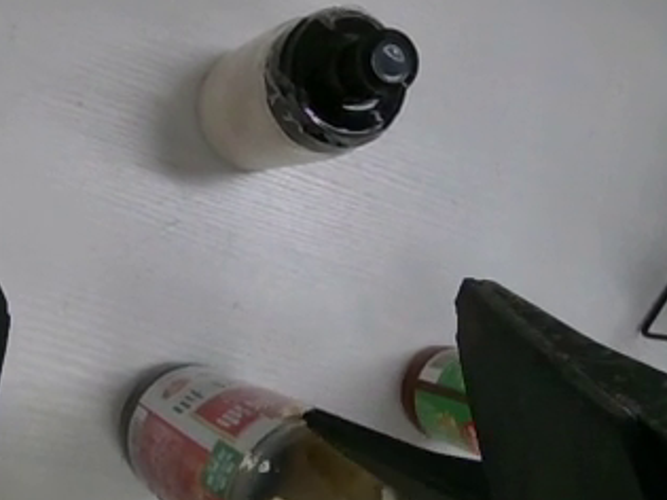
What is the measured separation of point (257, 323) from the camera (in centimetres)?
43.6

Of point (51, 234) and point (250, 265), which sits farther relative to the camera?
point (250, 265)

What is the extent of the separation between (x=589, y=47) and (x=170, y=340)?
0.33 meters

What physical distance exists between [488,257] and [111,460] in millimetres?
244

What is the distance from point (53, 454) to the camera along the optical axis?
0.39 meters

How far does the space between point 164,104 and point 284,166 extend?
69mm

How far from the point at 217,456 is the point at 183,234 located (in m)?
0.15

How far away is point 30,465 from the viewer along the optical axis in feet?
1.26

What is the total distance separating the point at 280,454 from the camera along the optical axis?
27.9 cm

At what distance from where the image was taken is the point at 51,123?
1.264ft

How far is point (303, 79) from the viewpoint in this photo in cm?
32.6

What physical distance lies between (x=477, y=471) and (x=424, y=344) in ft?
0.84

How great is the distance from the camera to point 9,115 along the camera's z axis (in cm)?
37.6

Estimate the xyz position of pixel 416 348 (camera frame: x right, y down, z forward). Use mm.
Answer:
(46, 55, 481)

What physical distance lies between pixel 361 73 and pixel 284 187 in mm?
141

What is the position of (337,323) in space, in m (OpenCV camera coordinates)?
(0.001, 0.039, 0.457)

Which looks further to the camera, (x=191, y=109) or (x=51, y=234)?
(x=191, y=109)

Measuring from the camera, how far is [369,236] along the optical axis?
466 mm

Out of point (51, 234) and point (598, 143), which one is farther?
point (598, 143)

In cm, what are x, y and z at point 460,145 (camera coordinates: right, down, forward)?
(7.4, -6.2, 49.3)

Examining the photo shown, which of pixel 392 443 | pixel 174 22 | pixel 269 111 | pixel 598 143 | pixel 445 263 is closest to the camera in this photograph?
pixel 392 443

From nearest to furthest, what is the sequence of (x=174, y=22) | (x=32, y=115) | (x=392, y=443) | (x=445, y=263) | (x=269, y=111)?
(x=392, y=443)
(x=269, y=111)
(x=32, y=115)
(x=174, y=22)
(x=445, y=263)

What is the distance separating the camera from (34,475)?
1.264 ft
